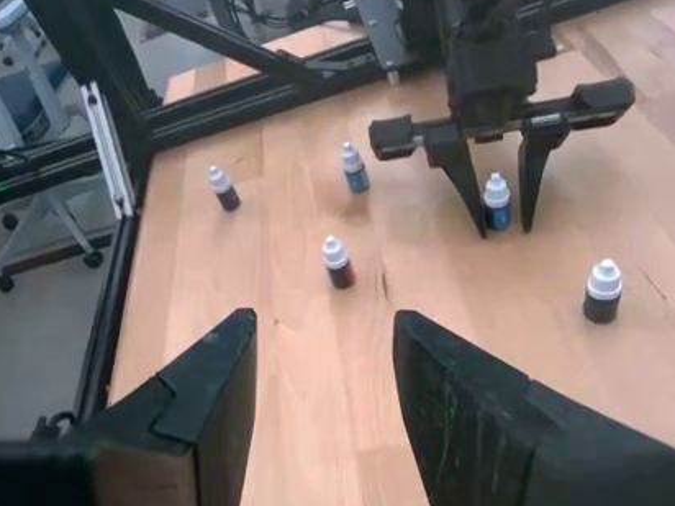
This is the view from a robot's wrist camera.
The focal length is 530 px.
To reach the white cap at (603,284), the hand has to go right.
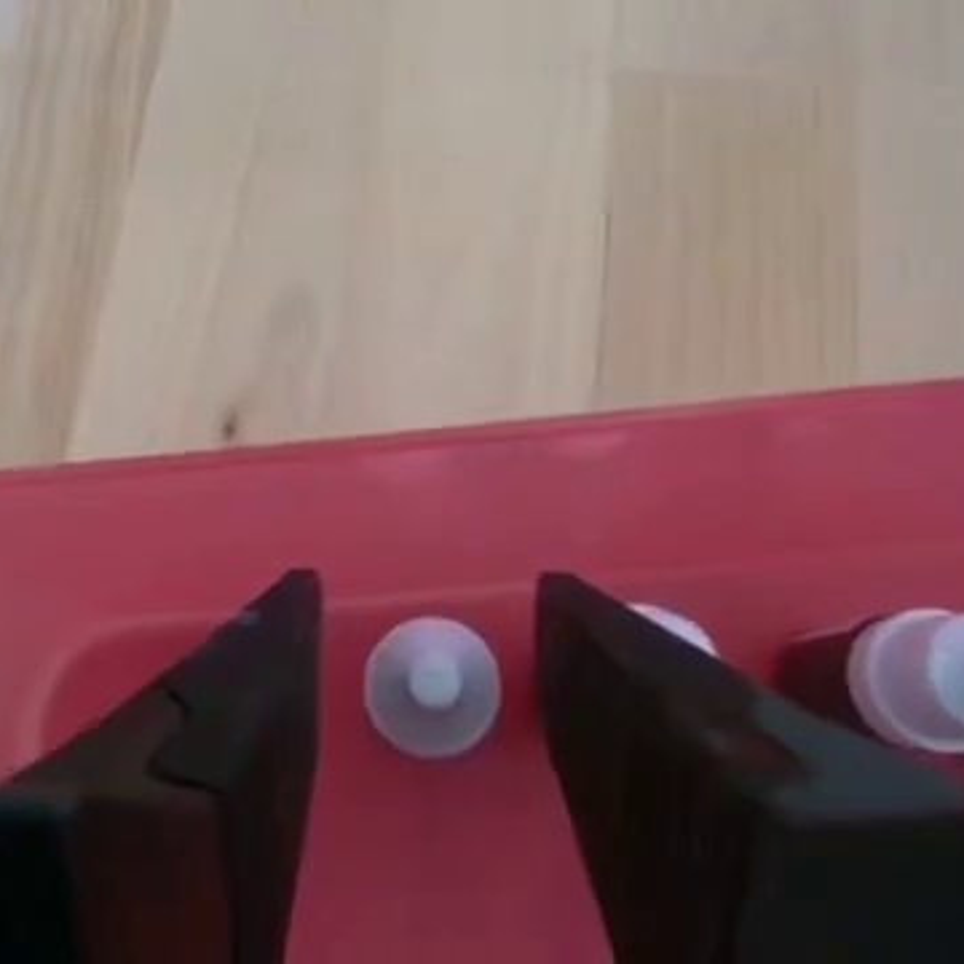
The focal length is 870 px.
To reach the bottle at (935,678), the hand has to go right.
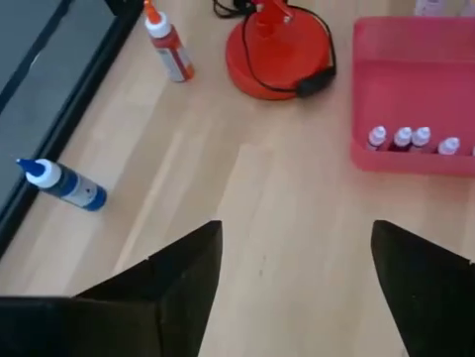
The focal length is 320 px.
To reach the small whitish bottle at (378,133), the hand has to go right.
